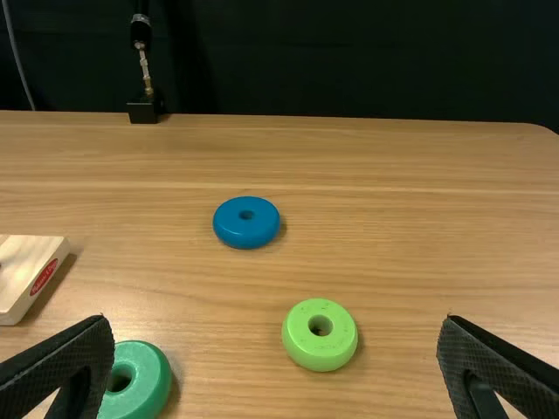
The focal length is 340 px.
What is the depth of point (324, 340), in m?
0.229
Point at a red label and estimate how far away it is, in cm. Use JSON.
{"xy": [47, 272], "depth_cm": 28.5}
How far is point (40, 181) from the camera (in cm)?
42.1
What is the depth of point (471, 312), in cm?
27.4
